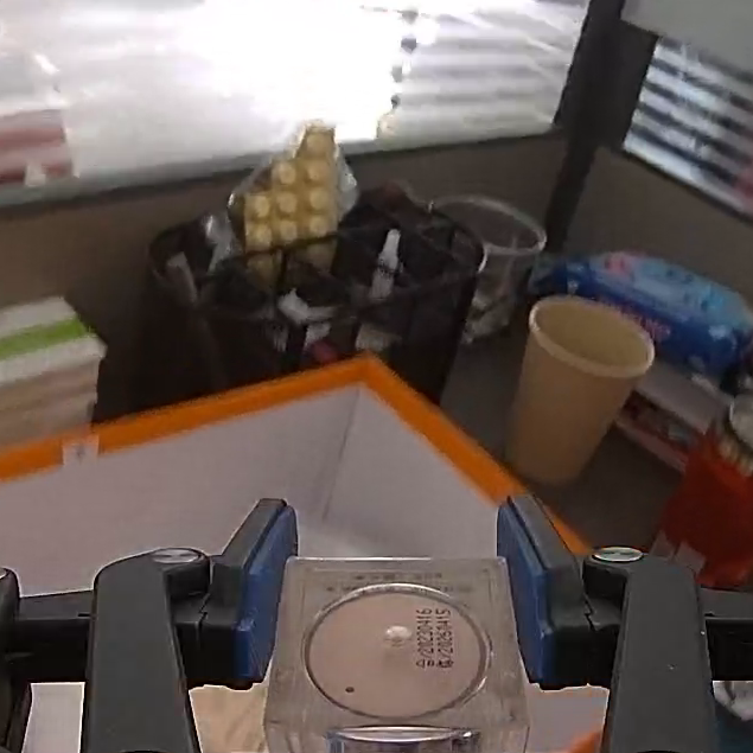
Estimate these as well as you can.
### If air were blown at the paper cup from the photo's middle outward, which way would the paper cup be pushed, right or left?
right

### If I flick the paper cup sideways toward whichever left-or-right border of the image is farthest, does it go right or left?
left

